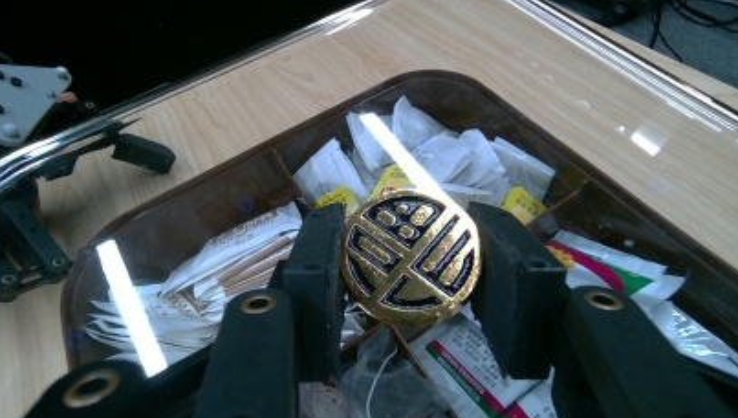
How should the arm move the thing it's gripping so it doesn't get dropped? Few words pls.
Keep a firm grip on its edges, move slowly.
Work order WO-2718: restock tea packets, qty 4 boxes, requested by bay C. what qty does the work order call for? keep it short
4 boxes
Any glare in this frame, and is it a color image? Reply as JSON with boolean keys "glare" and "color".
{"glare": true, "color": true}
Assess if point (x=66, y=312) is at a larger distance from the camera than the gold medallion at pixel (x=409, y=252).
Yes.
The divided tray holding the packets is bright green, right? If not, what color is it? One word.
Brown
